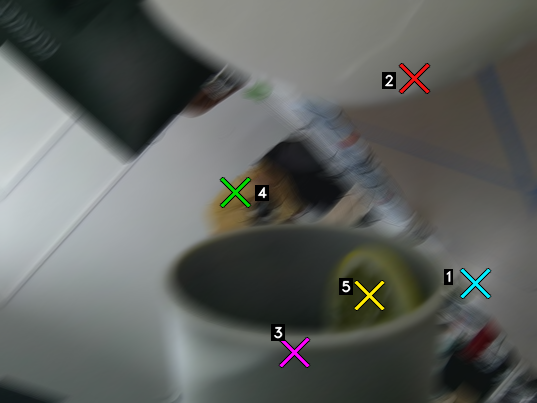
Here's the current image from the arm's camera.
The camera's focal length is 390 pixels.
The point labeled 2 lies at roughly 0.124 meters from the camera.
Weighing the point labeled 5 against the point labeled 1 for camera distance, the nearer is the point labeled 5.
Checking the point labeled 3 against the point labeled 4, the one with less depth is the point labeled 3.
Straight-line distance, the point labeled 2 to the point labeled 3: 0.092 meters.
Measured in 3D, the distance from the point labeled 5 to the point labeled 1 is 1.146 meters.
